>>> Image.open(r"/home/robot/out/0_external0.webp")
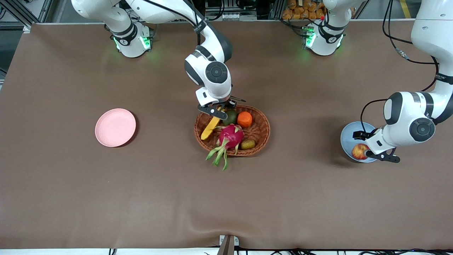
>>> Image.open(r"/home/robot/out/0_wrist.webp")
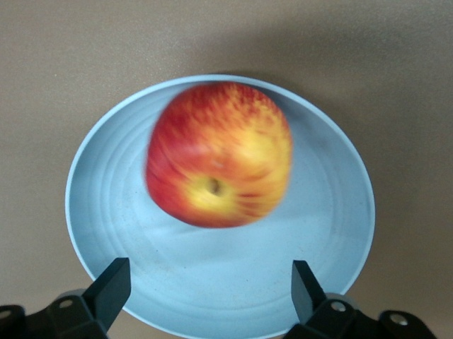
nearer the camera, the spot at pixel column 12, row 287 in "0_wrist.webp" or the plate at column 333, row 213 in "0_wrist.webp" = plate at column 333, row 213 in "0_wrist.webp"
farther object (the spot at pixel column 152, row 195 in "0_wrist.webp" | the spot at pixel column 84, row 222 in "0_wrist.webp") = spot at pixel column 84, row 222 in "0_wrist.webp"
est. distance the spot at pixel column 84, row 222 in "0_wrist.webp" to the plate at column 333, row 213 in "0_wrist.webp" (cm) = 17
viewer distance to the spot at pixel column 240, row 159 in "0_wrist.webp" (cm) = 11
